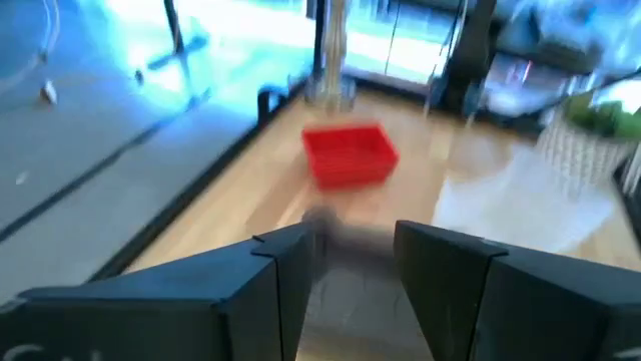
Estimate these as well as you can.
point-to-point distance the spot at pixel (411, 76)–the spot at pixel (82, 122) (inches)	74.0
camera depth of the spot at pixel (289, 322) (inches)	2.9
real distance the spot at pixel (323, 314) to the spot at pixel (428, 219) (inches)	10.1
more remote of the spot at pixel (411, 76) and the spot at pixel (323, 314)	spot at pixel (411, 76)
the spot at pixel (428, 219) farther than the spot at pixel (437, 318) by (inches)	18.8
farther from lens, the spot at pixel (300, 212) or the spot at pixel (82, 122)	spot at pixel (82, 122)
